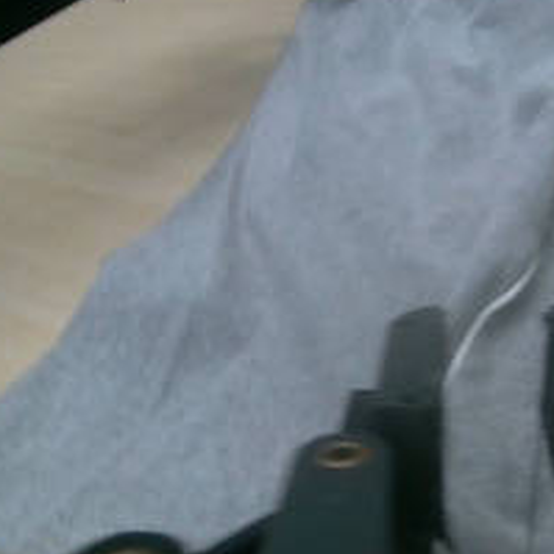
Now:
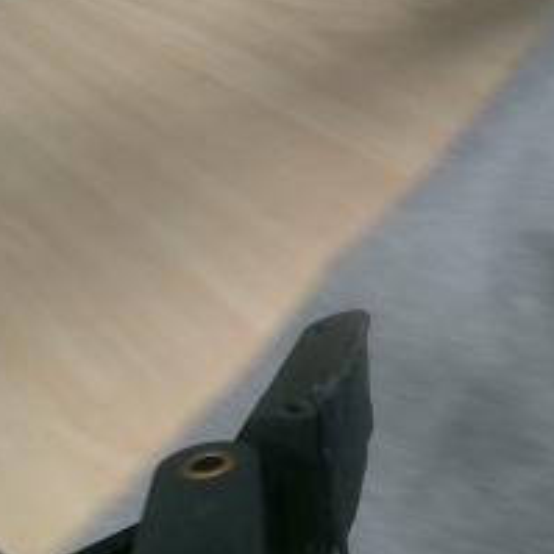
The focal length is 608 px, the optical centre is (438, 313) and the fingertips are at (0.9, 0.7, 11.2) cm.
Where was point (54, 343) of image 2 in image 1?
out of view
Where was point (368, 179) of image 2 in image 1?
[130, 214]
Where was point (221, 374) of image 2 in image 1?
[26, 364]
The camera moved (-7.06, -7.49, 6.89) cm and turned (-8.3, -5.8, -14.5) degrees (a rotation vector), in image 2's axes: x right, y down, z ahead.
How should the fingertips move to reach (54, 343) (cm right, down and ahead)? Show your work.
Same point in image 1: out of view, so can't triangulate
Estimated depth ≈ 21.0 cm
Right of the camera = (x − centre x) × depth / focal length = (54 − 438) × 21.0 / 608 = -13.3 cm
Down from the camera = (y − centre y) × depth / focal length = (343 − 313) × 21.0 / 608 = 1.0 cm
From the fingertips = (right, down, depth) − fingertips = (-13.3, 1.0, 21.0) − (0.9, 0.7, 11.2) = (-14.2, 0.3, 9.8) cm
Is that point where the fingertips would close? no
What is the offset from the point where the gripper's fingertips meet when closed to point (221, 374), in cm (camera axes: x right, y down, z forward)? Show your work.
Same point in image 1: (26, 364)
Lens distortion: small
Without the rotation = (26, 364) rotated by (8.3, 5.8, 14.5) degrees = (117, 184)
Disparity in y = 184 − 374 = -190 px
Pixels from centre = 184 − 313 = -129 px
Depth = (focal length × move down − pixels from centre × move ahead) / disparity = (608 × (-7.49) − (-129) × 6.89) / (-190) = (-4553.92 − (-888.81)) / (-190) = -3665.11 / (-190) = 19.3 cm
Right of the camera = (x − centre x) × depth / focal length = (221 − 438) × 19.3 / 608 = -6.9 cm
Down from the camera = (y − centre y) × depth / focal length = (374 − 313) × 19.3 / 608 = 1.9 cm
From the fingertips = (right, down, depth) − fingertips = (-6.9, 1.9, 19.3) − (0.9, 0.7, 11.2) = (-7.8, 1.2, 8.1) cm
Is that point where the fingertips would close? no
